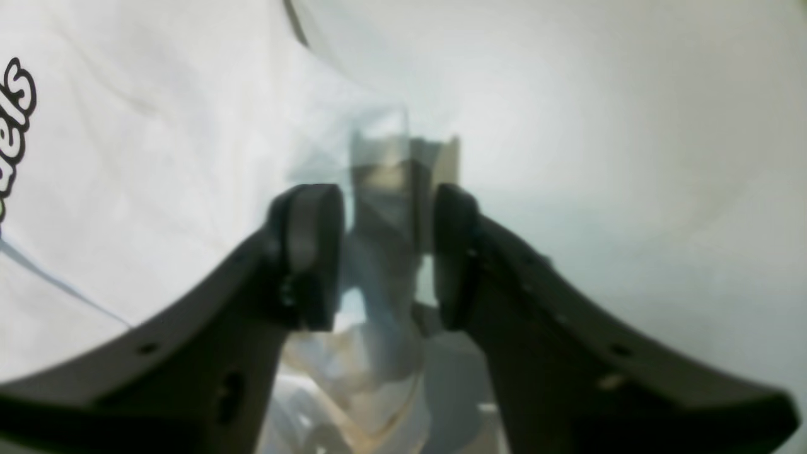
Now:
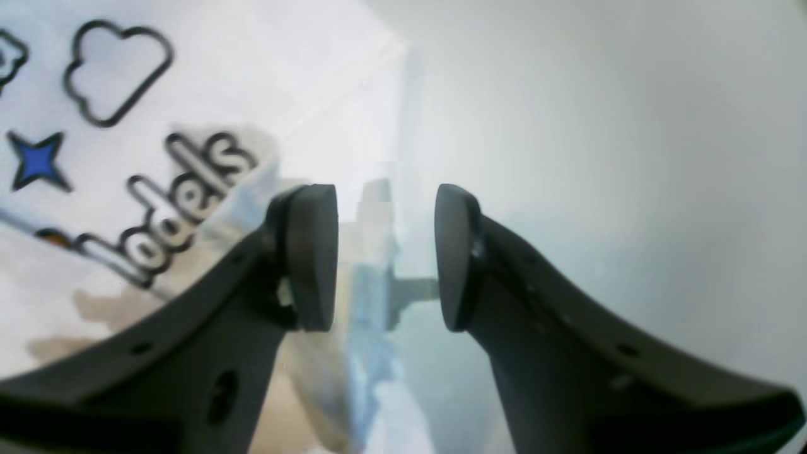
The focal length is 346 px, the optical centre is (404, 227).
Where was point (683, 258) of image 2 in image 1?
[795, 76]
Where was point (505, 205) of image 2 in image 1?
[334, 42]
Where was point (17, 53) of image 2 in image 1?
out of view
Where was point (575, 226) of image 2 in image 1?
[486, 51]
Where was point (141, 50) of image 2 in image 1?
out of view
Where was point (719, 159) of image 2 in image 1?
out of view
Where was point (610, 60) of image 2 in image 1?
out of view
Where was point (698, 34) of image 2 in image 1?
out of view
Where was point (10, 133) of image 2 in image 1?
out of view
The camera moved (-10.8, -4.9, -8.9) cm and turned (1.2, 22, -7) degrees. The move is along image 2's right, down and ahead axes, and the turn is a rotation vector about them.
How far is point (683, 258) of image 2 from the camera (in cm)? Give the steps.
Same point in image 1: (795, 76)
Lens distortion: too large to triangulate
Depth ~ 22.1 cm
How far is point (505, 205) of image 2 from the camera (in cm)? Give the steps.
Same point in image 1: (334, 42)
Lens distortion: small
Without the rotation = (334, 42) rotated by (-1.2, -22, 7) degrees = (206, 6)
Shift in x = 206 - 505 = -299 px
Pixels from centre = 206 - 404 = -198 px
Depth = (focal length * move right - pixels from centre * move ahead) / shift = (346 * (-10.8) - (-198) * (-8.9)) / (-299) = (-3736.8 - 1762.2) / (-299) = -5499 / (-299) = 18.4 cm
